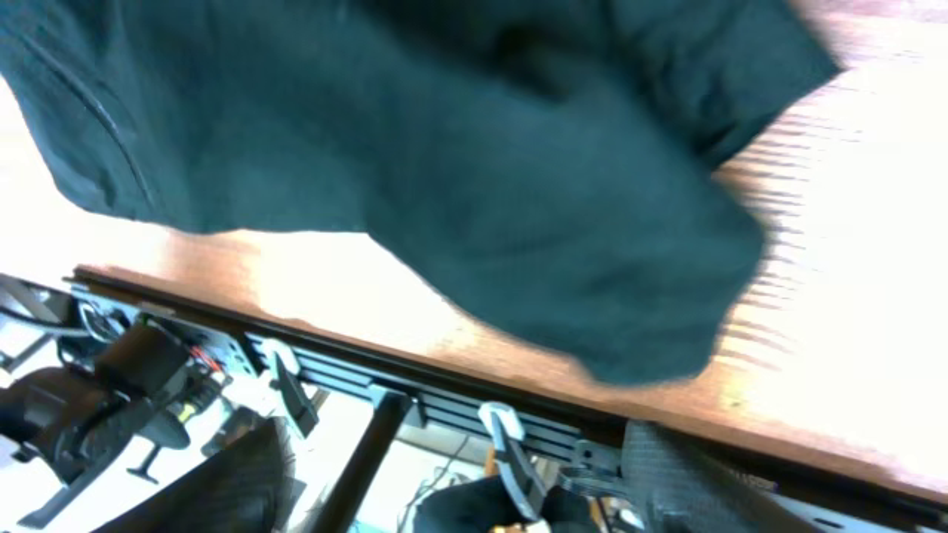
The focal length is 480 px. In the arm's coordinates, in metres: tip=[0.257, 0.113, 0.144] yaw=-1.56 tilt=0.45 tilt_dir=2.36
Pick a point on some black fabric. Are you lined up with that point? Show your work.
Black fabric: pixel (196, 108)
Going straight down, the gripper lands at: (579, 143)
Offset right in the image ≈ -0.210 m
Offset up in the image ≈ -0.024 m, ignoring height (the point only appears above the landing spot because of the viewpoint)
Image right, in the arm's axes = (cos(yaw), sin(yaw)) = (cos(-1.56), sin(-1.56)) = (0.011, -1.000)
Image up, in the arm's axes = (-sin(yaw), cos(yaw)) = (1.000, 0.011)
Move = offset right × image right + offset up × image up = -0.210 × (0.011, -1.000) + (-0.024) × (1.000, 0.011) = (-0.026, 0.210) m
New position = tip + move = (0.257, 0.113) + (-0.026, 0.210) = (0.231, 0.323) m
Distance to move = √((-0.026)² + 0.210²) = 0.212 m
Lined up (within 0.02 m)? 0.212 ≥ 0.02, so no
